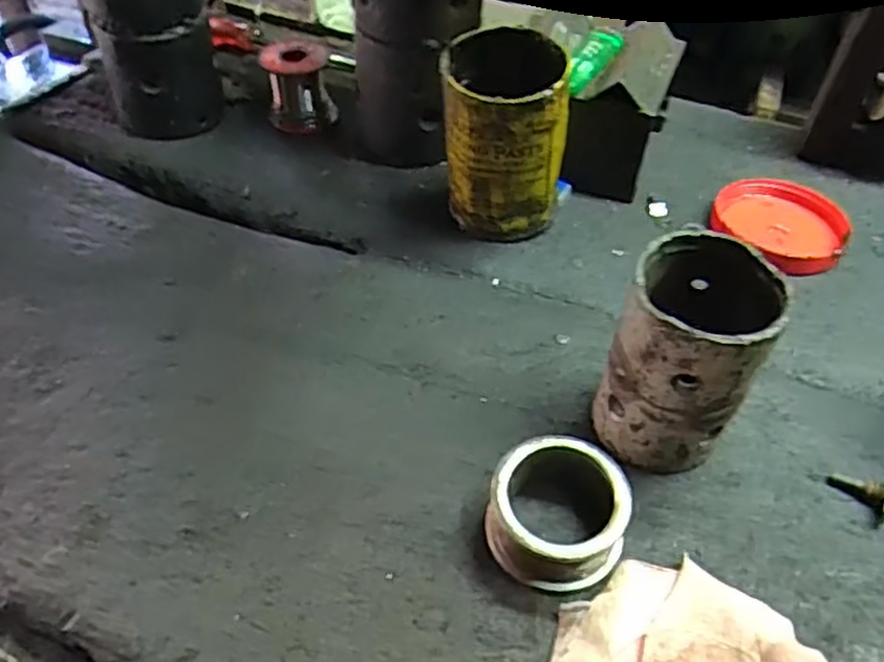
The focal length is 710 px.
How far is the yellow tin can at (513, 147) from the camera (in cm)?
45.1
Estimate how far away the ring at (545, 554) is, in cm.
33.0
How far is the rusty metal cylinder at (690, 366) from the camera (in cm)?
34.8
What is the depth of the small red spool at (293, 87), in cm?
55.8
